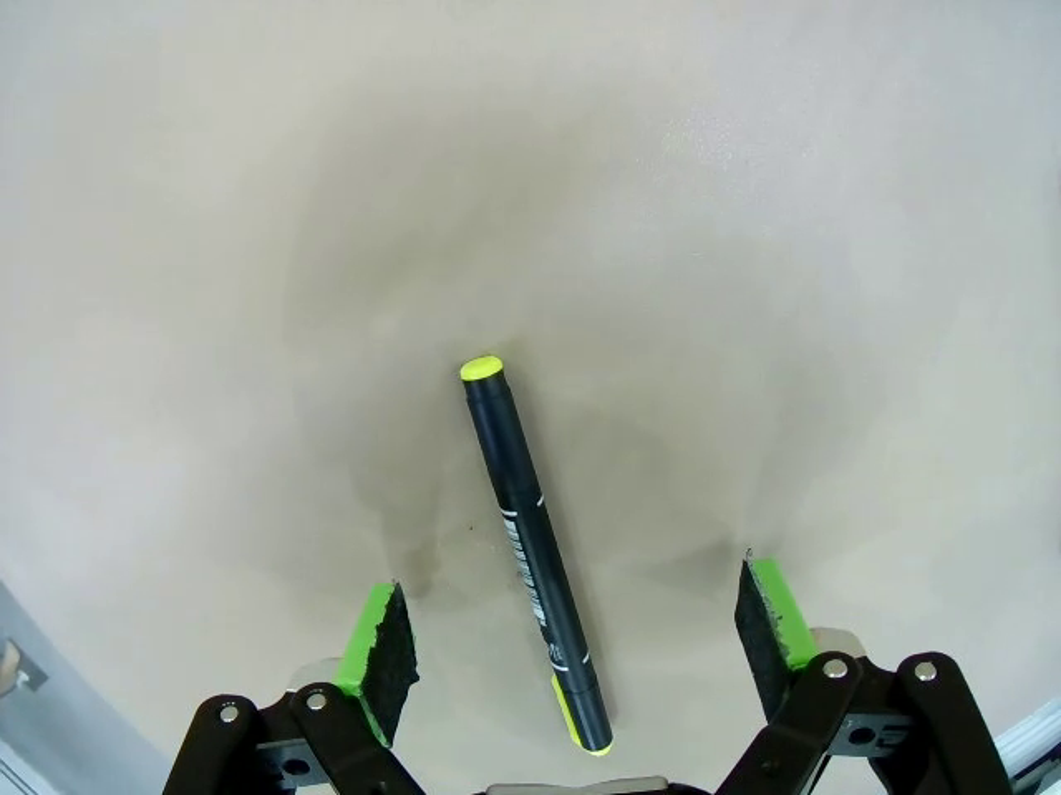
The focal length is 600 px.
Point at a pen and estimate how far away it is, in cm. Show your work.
Pixel: (509, 467)
Edge pixels: (517, 563), (558, 550)
Apparent size = √((558 − 517)² + (563 − 550)²) = 43 px
Actual size ≈ 1.0 cm
Depth = focal length × actual size / apparent size = 600 × 1.0 / 43 = 14.0 cm
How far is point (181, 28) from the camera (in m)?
0.102
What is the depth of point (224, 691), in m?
0.178
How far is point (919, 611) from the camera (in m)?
0.155
